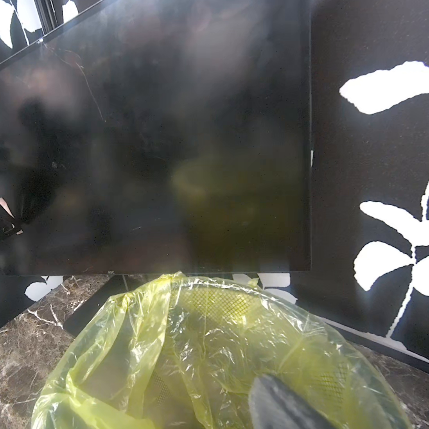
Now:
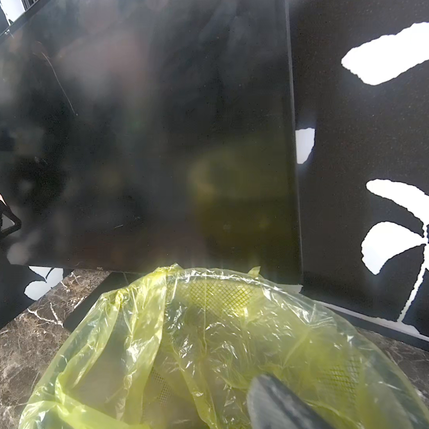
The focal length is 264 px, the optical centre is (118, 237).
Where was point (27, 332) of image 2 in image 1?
[27, 332]
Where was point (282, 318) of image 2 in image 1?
[278, 327]
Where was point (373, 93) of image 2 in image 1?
[368, 122]
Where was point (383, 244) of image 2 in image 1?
[374, 262]
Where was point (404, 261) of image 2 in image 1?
[393, 279]
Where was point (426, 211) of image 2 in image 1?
[414, 233]
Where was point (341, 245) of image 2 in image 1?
[334, 261]
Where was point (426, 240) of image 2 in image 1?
[414, 260]
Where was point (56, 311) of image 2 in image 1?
[56, 313]
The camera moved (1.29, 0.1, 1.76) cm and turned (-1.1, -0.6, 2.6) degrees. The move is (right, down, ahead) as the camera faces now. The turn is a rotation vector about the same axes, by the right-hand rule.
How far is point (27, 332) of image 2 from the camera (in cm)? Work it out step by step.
Match in image 1: (27, 332)
Lens distortion: small, but non-square pixels can throw off triangulation
Depth ≈ 67.1 cm
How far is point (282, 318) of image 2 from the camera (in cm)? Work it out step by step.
Match in image 1: (278, 327)
Lens distortion: small, but non-square pixels can throw off triangulation
Depth ≈ 21.6 cm
